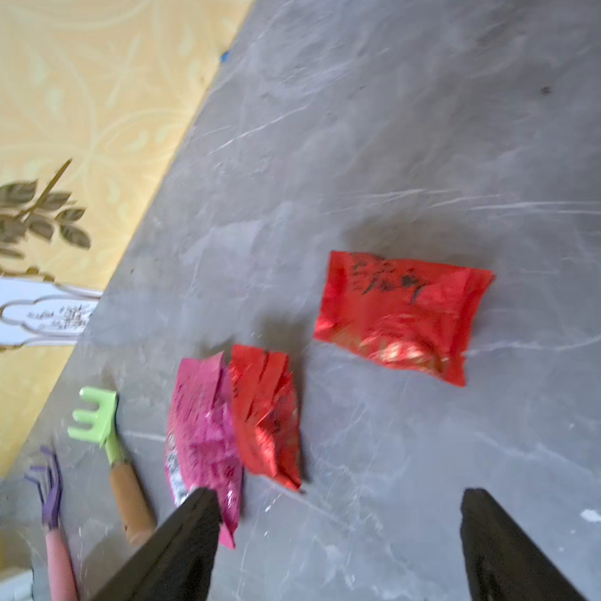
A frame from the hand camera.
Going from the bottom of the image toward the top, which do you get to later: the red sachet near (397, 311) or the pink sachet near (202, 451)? the red sachet
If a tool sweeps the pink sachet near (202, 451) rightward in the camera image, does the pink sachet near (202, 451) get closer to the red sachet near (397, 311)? yes
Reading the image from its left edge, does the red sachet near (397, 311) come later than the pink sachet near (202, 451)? yes
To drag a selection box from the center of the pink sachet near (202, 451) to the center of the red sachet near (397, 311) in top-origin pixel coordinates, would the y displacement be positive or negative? negative
